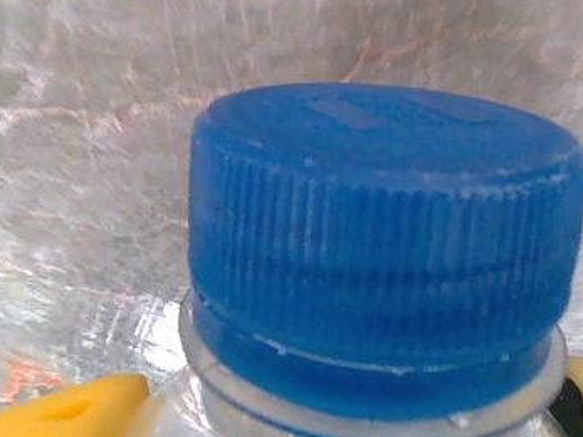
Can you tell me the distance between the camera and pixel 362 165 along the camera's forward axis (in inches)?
2.41

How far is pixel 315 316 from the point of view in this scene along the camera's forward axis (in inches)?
2.50

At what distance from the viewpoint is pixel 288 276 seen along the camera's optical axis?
0.064 m

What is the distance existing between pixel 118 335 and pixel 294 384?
80 mm

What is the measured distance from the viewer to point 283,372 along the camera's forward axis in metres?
0.067

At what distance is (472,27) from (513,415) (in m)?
0.066

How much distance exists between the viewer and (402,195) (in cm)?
5.9

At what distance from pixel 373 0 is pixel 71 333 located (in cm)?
8.9

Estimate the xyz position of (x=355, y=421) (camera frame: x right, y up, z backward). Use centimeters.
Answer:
(0.6, -1.9, -6.6)

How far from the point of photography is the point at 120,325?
137 mm

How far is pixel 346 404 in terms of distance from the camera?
6.5 cm

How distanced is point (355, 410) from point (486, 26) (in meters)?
0.072

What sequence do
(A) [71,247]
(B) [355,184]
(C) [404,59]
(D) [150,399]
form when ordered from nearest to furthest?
(B) [355,184], (D) [150,399], (C) [404,59], (A) [71,247]

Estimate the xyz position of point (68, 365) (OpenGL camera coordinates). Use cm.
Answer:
(-4.5, -3.0, -14.2)

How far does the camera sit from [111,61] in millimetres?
120

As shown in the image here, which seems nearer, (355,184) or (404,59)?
(355,184)

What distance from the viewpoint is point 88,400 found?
0.085 meters

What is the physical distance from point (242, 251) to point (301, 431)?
1.8 centimetres

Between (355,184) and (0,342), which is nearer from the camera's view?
(355,184)

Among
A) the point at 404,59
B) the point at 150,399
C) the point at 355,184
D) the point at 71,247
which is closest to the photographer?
the point at 355,184

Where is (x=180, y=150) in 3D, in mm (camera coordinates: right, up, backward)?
(-20, 13, -124)

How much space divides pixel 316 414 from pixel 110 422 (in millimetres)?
27

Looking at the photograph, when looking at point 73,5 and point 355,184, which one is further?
point 73,5
